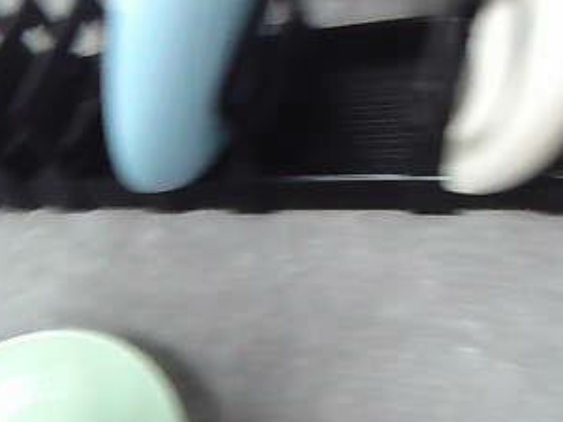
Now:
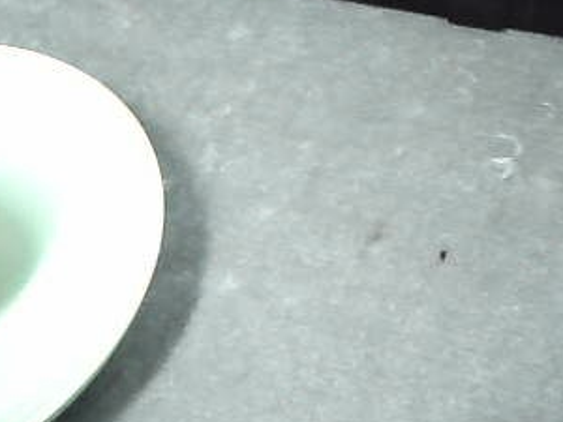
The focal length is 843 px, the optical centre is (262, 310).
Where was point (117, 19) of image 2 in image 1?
[151, 267]
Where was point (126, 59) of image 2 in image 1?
[162, 304]
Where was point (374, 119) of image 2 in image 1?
[359, 326]
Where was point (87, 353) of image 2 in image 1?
out of view
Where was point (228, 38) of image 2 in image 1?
[236, 267]
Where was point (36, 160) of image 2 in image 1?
[104, 417]
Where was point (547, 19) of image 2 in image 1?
[493, 199]
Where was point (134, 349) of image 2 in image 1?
out of view
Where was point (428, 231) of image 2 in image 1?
out of view
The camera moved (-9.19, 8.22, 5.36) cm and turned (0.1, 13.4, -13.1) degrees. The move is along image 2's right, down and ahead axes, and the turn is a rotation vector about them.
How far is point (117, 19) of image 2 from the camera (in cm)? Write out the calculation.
In image 1: (151, 267)
Lens distortion: small
With the camera's turn undone = (151, 267) rotated by (-0.1, -13.4, 13.1) degrees = (-44, 217)
Parallax in y = 217 - 19 = 198 px
Pixels from centre = 217 - 310 = -93 px
Depth = (focal length * move down - pixels from centre * move ahead) / parallax = (843 * 8.22 - (-93) * 5.36) / 198 = (6929.46 - (-498.48)) / 198 = 7427.94 / 198 = 37.5 cm
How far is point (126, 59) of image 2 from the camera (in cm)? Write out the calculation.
In image 1: (162, 304)
Lens distortion: small
With the camera's turn undone = (162, 304) rotated by (-0.1, -13.4, 13.1) degrees = (-42, 258)
Parallax in y = 258 - 59 = 199 px
Pixels from centre = 258 - 310 = -52 px
Depth = (focal length * move down - pixels from centre * move ahead) / parallax = (843 * 8.22 - (-52) * 5.36) / 199 = (6929.46 - (-278.72)) / 199 = 7208.18 / 199 = 36.2 cm
